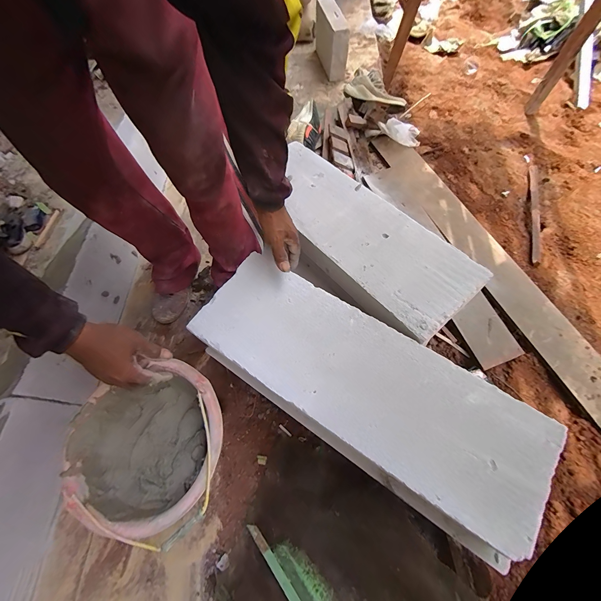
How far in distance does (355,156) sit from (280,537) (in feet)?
3.824

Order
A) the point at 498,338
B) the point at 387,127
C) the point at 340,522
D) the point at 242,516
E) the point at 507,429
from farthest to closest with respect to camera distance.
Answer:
1. the point at 387,127
2. the point at 498,338
3. the point at 242,516
4. the point at 340,522
5. the point at 507,429

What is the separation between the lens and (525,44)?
56.44 inches

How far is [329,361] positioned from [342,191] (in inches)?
16.44

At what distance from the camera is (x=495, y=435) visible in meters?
0.425

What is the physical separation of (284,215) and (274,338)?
21.7 cm

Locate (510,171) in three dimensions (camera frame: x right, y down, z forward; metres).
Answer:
(0.811, -0.499, 1.090)

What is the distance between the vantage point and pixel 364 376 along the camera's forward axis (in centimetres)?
47.0

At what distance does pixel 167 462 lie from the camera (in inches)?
22.55

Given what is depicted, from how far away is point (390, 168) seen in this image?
108.5cm

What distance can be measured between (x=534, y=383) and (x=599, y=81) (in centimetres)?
164.7

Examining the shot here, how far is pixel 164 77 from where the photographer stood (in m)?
0.358

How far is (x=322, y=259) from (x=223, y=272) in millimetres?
307

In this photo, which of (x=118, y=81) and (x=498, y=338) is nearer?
(x=118, y=81)

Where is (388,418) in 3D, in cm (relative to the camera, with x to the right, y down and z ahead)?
(13.8, 18.5, 44.1)

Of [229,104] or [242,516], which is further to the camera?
[242,516]

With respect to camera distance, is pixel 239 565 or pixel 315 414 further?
pixel 239 565

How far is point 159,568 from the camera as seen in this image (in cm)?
59.5

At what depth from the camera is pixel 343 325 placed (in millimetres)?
505

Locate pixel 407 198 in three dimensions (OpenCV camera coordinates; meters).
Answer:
(0.372, -0.355, 0.976)

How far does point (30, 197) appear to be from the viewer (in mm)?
1174

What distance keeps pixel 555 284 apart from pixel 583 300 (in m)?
0.080

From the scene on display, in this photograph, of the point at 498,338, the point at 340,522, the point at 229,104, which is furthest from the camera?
the point at 498,338
